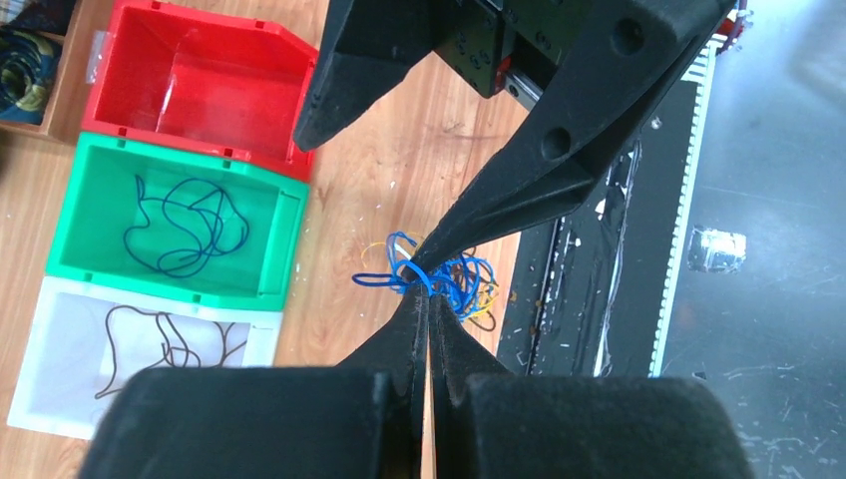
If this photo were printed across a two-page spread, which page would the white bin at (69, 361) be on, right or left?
left

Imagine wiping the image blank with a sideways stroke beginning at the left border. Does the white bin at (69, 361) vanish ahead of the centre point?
yes

